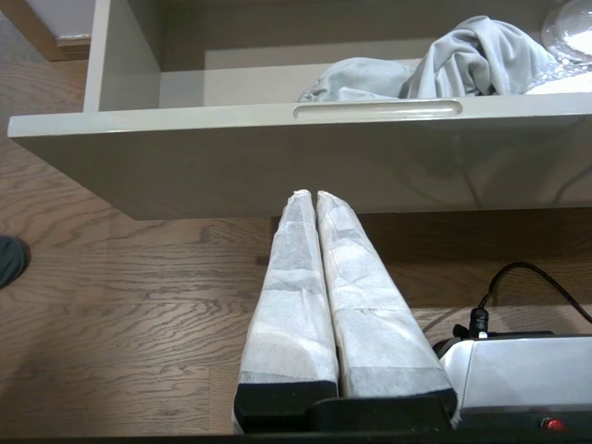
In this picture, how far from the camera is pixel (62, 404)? The depth is 0.798 meters.
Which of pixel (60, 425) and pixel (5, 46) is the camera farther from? Pixel (5, 46) is further.
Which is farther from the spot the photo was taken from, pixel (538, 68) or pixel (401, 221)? The farther one is pixel (401, 221).
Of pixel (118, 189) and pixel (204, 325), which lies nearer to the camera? It looks like pixel (118, 189) is nearer.
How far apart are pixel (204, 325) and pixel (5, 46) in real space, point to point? They're about 0.948 meters apart.
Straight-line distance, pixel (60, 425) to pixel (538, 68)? The distance is about 1.019 meters.
